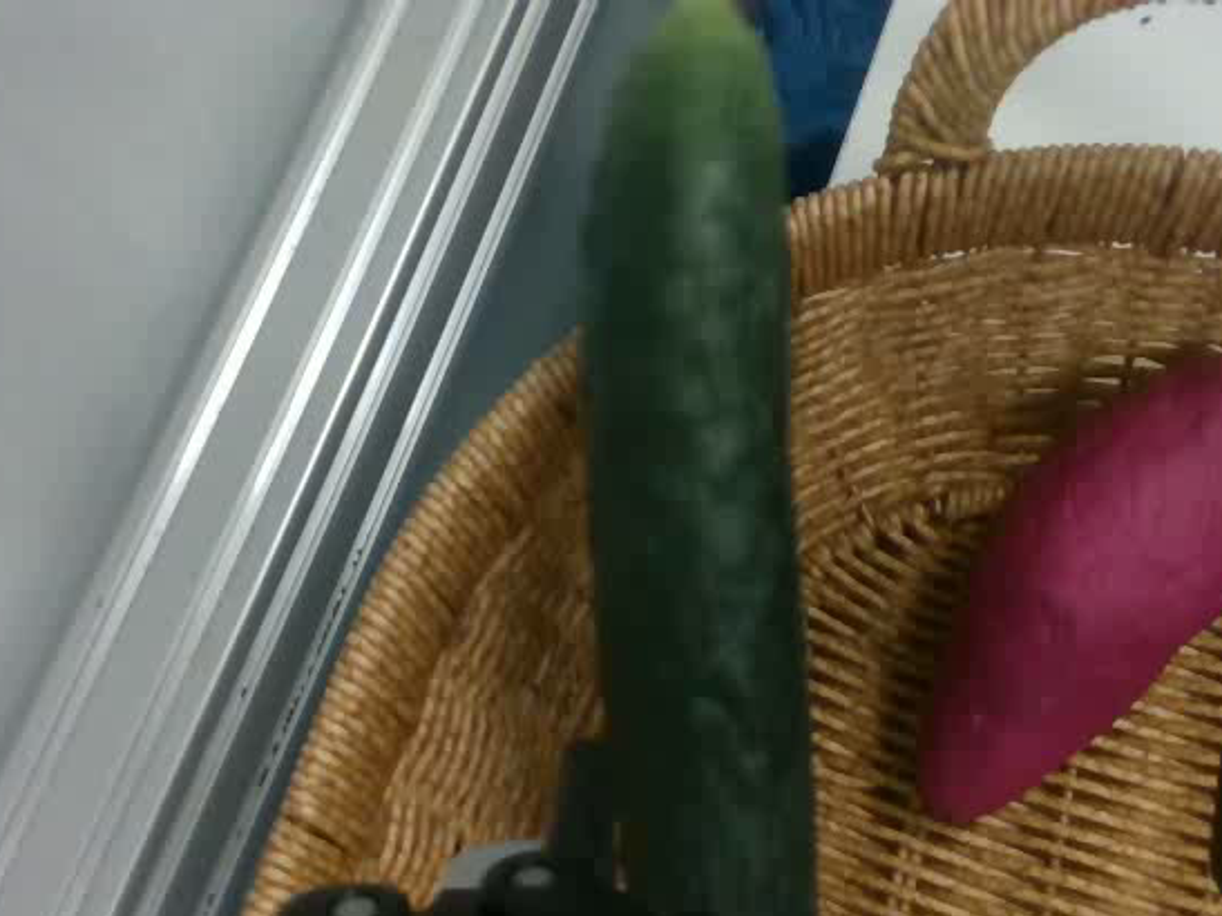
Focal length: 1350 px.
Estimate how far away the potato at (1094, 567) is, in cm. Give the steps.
True span: about 4.3 cm
Endpoints: (1017, 490), (1176, 649)
Span in pixels = sqrt((1176 - 1017)^2 + (649 - 490)^2) = 225 px
Distance from the camera = focal length * true span / span in pixels = 1350 * 4.3 / 225 = 25.8 cm
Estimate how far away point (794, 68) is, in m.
0.627
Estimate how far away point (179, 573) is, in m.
0.418
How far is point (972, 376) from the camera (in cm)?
30.3
